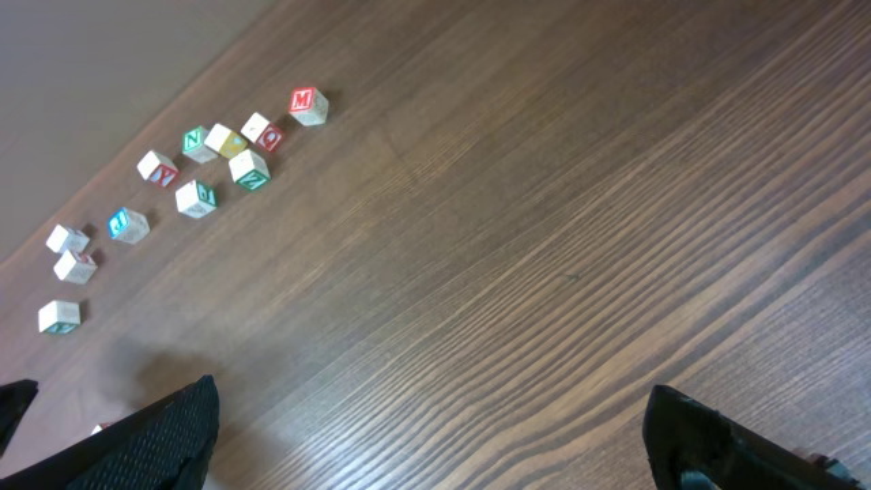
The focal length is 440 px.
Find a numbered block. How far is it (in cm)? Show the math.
Pixel: (309, 104)
Edges: (289, 106), (328, 106)
Apparent size = 328 − 289 = 39 px
Actual size ≈ 4.3 cm
Distance from the camera = focal length × actual size / apparent size = 440 × 4.3 / 39 = 48.5 cm
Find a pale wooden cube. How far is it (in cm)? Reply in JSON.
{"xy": [68, 238], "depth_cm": 56.5}
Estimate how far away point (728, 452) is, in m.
0.07
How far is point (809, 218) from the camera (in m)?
0.33
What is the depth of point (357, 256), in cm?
44.2
